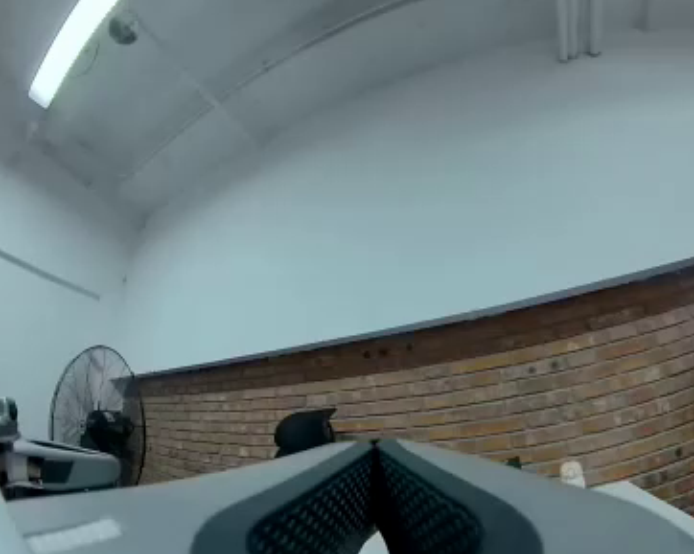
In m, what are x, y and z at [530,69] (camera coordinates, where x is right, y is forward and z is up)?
(1.026, 1.311, 1.250)

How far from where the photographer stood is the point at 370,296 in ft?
3.820

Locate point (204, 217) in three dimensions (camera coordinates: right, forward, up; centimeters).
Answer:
(-109.2, 212.8, 45.9)

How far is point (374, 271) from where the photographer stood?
3.961ft

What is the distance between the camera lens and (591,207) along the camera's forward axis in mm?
868

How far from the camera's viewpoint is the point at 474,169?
3.912ft

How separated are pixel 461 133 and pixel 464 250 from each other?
694 mm

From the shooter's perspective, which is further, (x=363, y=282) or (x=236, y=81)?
(x=236, y=81)

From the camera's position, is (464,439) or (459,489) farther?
(464,439)

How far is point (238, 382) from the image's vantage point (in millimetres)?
1496

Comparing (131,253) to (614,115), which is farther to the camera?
(131,253)

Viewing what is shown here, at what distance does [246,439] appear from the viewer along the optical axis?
4.342 feet

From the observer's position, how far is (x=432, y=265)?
1092mm

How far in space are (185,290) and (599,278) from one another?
2.228 meters

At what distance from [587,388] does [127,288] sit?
3.330 metres

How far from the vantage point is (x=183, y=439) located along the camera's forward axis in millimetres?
1540

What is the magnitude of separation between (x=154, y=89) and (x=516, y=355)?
2780 mm
